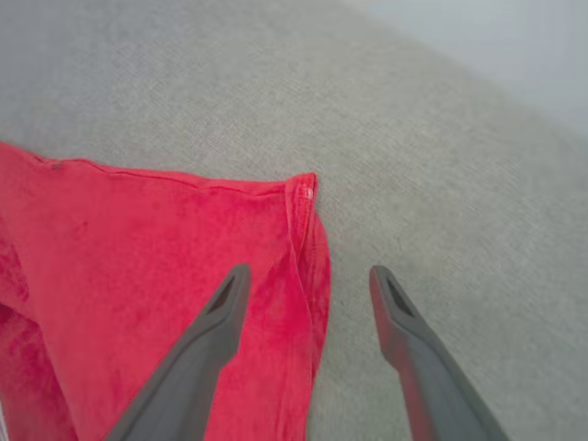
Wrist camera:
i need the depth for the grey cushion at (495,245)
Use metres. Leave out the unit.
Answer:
0.206
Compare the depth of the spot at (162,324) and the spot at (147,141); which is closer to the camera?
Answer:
spot at (162,324)
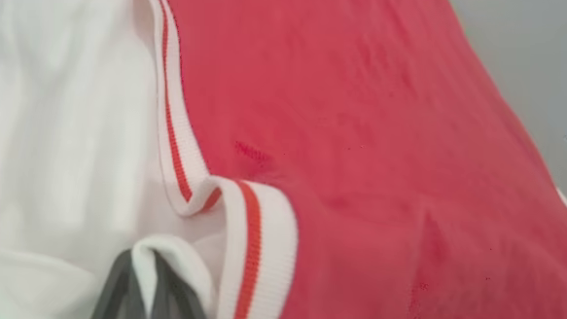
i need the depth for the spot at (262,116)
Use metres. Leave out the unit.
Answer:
0.184
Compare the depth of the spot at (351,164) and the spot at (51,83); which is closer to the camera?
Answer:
spot at (51,83)
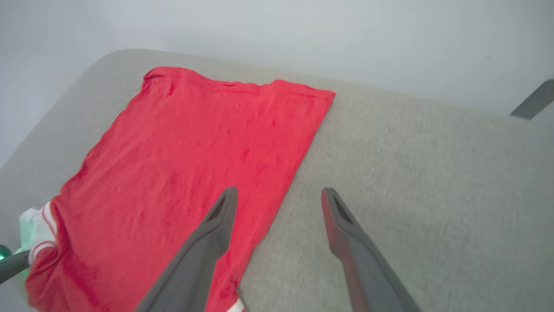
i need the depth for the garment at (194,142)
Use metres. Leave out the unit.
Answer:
0.300
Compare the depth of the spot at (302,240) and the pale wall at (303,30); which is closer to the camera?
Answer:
spot at (302,240)
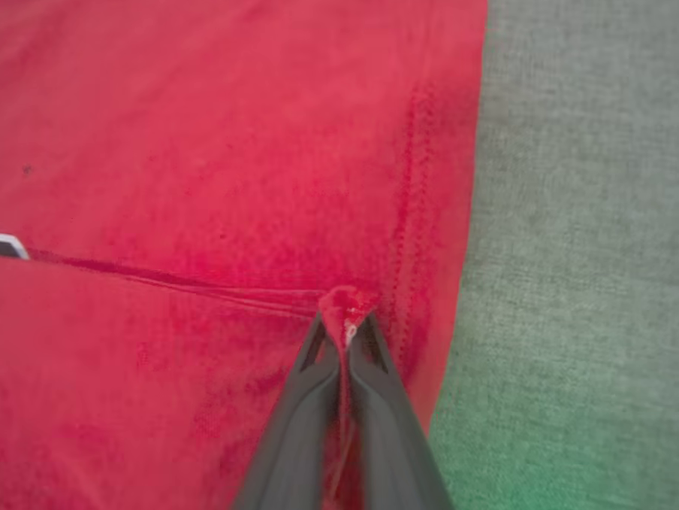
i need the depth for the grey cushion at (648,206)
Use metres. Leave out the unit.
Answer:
0.097
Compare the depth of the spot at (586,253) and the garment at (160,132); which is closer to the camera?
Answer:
spot at (586,253)
